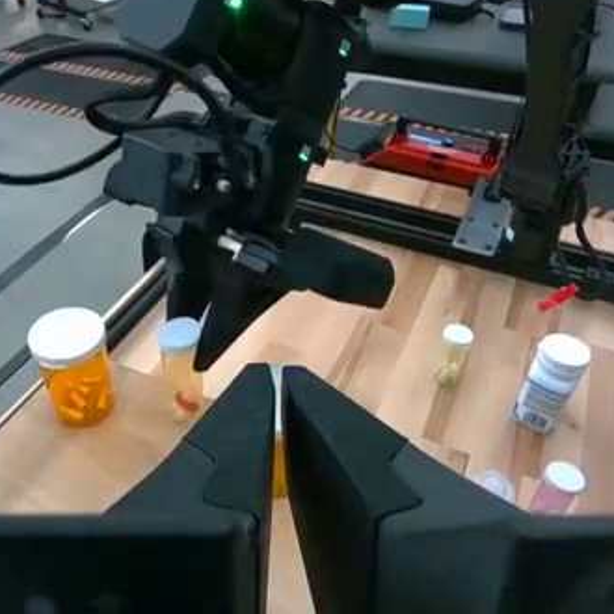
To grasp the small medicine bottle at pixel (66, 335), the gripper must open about 4 cm.
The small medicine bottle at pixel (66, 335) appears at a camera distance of 35 cm.
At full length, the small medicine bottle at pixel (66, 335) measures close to 8 cm.
